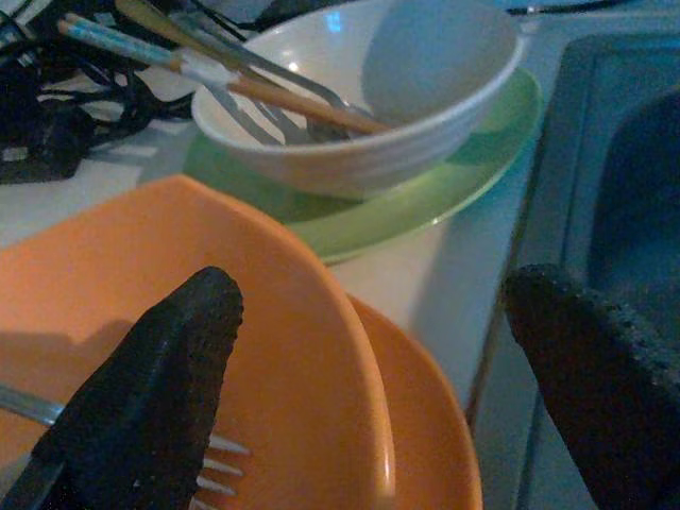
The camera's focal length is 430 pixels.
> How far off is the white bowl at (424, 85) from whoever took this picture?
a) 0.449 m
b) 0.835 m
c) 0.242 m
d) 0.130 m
c) 0.242 m
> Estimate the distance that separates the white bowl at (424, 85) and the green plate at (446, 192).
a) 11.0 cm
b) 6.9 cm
b) 6.9 cm
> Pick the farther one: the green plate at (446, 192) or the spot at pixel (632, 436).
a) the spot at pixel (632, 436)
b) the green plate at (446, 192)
b) the green plate at (446, 192)
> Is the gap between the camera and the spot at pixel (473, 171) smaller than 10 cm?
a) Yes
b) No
b) No
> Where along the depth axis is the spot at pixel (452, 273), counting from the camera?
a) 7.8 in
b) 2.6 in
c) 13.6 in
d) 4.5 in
a) 7.8 in
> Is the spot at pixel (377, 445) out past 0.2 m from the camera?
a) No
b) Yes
a) No
